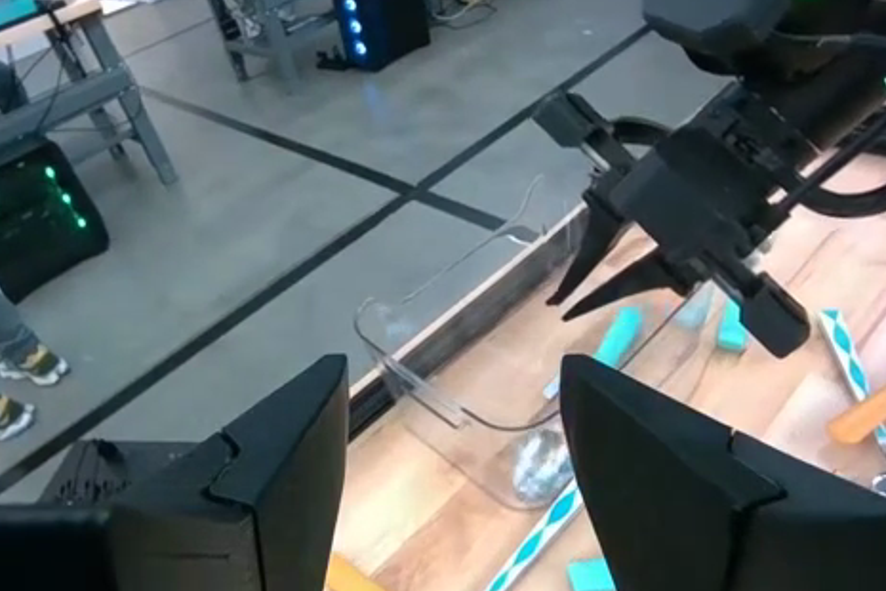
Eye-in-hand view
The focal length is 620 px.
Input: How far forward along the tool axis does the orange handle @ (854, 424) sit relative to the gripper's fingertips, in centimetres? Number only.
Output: 24.9
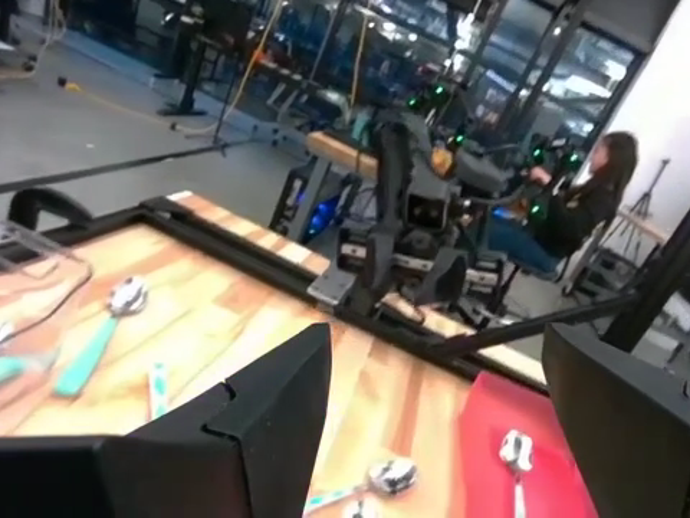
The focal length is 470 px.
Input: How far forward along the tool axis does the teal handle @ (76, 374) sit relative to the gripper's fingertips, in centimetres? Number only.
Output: 25.5
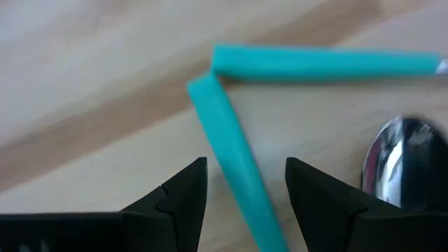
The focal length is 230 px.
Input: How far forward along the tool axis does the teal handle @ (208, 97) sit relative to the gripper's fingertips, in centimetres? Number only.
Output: 3.0
